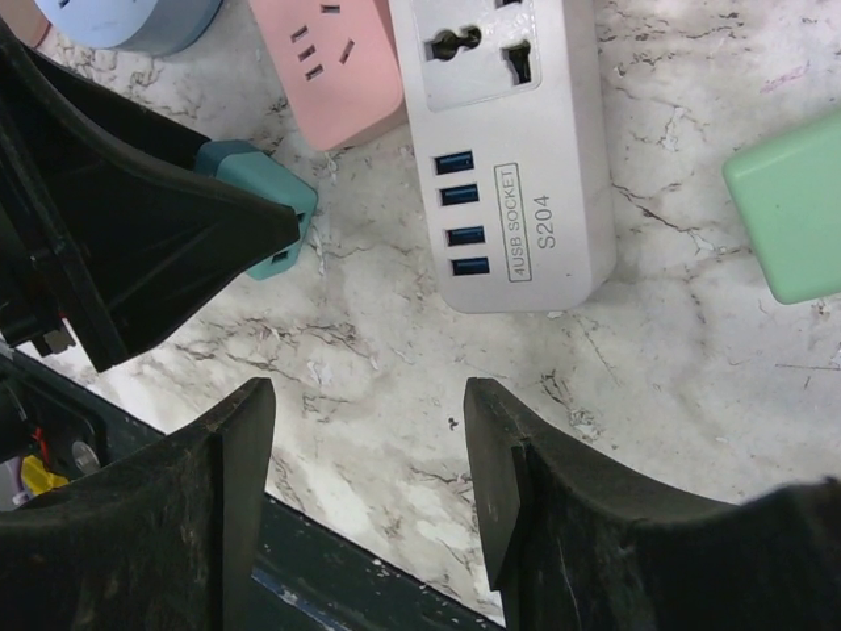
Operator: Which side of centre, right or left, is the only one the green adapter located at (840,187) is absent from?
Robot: left
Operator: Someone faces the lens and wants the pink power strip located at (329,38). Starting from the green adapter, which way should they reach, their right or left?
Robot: right
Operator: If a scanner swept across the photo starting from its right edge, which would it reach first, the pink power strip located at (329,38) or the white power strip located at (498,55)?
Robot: the white power strip
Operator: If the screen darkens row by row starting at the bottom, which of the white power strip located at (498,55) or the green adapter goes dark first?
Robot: the green adapter
